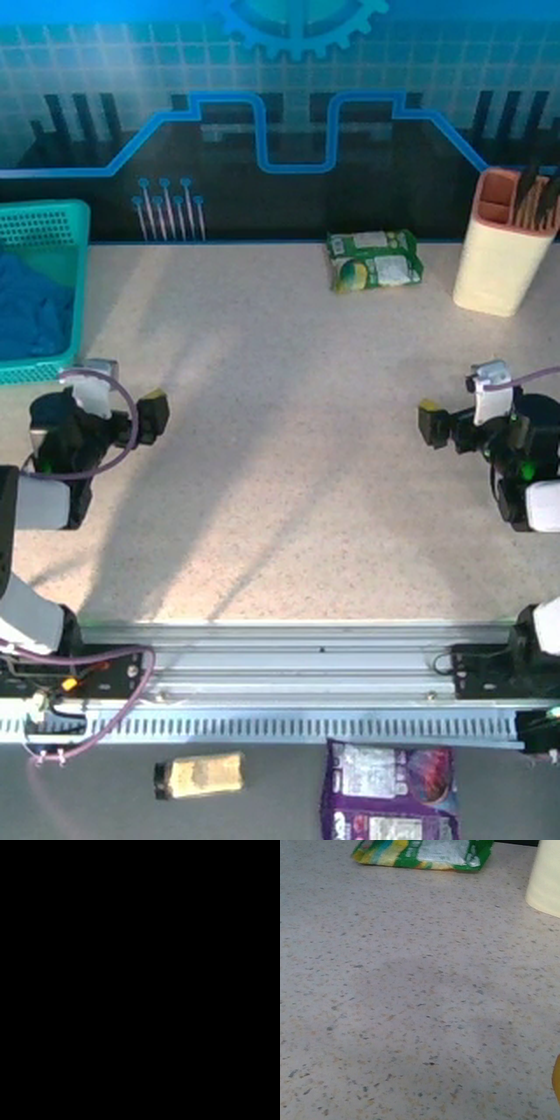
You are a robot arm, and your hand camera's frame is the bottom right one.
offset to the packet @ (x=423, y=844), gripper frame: 14 mm to the right, 55 mm up and 310 mm forward
